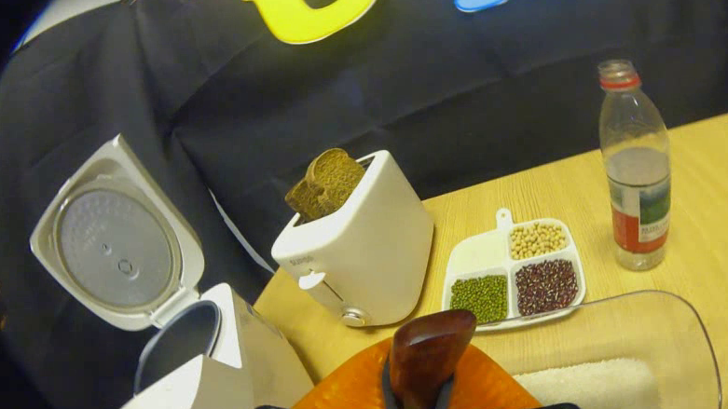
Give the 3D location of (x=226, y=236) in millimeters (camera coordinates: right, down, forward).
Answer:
(-414, 103, 826)

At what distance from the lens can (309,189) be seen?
339 mm

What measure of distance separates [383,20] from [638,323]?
67.6 centimetres

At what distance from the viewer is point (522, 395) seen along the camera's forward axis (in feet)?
0.23

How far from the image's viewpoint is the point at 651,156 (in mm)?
144

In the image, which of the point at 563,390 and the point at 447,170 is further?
the point at 447,170

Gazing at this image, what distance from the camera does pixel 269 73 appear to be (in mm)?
634

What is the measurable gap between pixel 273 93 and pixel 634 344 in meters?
0.81

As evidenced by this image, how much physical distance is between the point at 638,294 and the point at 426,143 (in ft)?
1.67

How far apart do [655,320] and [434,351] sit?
9.58 inches

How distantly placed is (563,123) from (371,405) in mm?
613

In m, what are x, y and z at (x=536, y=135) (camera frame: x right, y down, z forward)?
(0.338, -0.161, 0.515)

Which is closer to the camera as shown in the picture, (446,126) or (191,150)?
(446,126)

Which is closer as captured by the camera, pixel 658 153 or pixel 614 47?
pixel 658 153

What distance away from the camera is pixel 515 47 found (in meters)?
0.44

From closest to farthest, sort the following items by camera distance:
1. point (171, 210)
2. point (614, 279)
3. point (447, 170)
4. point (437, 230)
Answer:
1. point (614, 279)
2. point (171, 210)
3. point (437, 230)
4. point (447, 170)

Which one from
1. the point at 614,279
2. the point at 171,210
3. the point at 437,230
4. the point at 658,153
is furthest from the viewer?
the point at 437,230

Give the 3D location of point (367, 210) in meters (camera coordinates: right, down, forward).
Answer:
(0.004, 0.007, 0.326)

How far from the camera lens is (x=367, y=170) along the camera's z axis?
14.87 inches

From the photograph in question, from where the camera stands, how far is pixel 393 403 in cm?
7.6

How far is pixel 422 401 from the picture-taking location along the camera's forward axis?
0.08 m

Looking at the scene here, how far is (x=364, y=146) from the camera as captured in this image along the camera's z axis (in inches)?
26.01

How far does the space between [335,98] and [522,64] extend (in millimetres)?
396
